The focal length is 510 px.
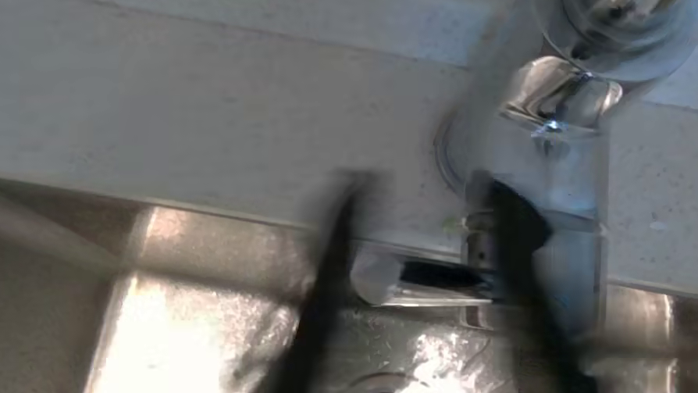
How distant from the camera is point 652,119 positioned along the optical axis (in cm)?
25.3

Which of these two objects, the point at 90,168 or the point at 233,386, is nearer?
the point at 90,168

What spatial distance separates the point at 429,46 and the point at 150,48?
132mm

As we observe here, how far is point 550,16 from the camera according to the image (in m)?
0.139

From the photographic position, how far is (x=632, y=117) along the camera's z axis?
0.837 ft

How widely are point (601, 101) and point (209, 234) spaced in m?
0.193

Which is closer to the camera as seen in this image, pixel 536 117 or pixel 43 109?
pixel 536 117

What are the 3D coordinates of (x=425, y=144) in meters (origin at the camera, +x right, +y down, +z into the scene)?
(0.036, -0.024, 0.241)

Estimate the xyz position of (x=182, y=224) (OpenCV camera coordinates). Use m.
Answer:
(-0.082, 0.014, 0.254)

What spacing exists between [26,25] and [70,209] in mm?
88

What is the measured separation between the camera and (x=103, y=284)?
0.396 m

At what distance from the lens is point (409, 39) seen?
239mm

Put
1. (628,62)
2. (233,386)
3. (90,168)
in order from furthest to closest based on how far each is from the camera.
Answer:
(233,386), (90,168), (628,62)

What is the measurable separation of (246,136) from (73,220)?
11.0 centimetres

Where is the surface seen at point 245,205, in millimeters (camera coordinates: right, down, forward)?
(-46, 4, 233)

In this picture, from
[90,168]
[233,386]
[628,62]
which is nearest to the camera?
[628,62]

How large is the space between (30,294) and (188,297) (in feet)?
0.433

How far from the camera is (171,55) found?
24.9 centimetres

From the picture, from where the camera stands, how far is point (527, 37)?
146mm

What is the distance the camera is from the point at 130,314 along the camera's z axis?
42.1 centimetres

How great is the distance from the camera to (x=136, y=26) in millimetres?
252

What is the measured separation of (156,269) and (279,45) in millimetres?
245

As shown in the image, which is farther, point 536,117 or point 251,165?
point 251,165
